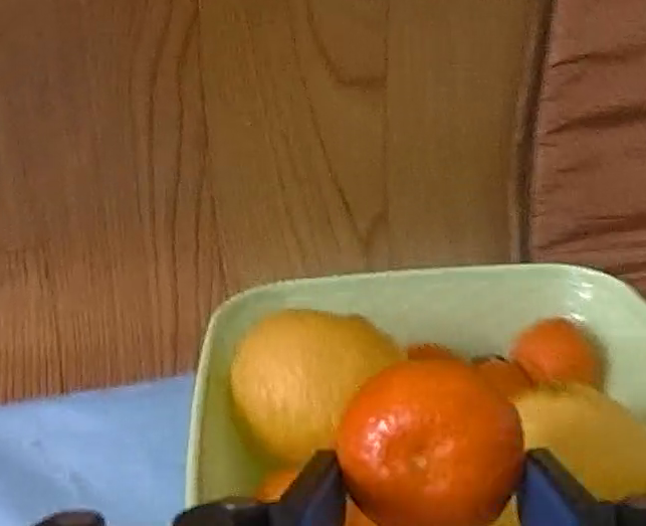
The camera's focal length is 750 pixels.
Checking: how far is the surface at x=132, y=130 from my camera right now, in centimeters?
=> The surface at x=132, y=130 sits about 33.7 centimeters away.
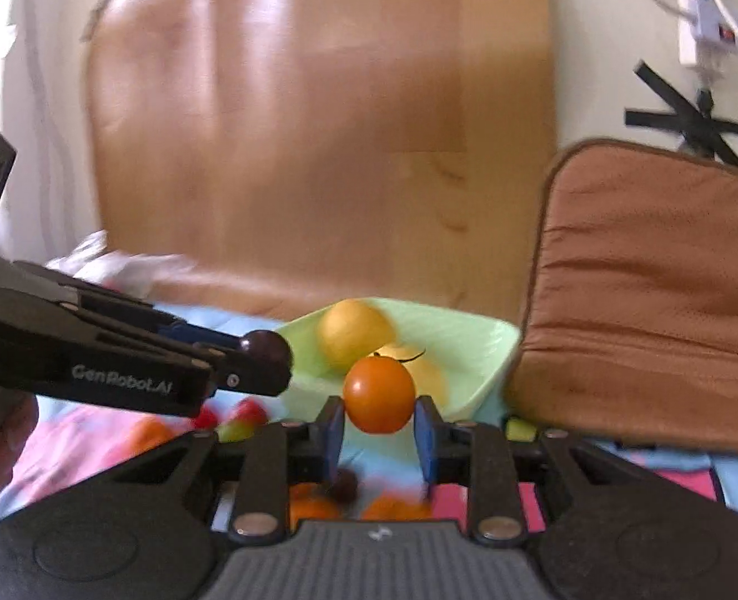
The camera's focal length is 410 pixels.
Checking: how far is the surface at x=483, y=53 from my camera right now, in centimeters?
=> The surface at x=483, y=53 sits about 32.9 centimeters away.
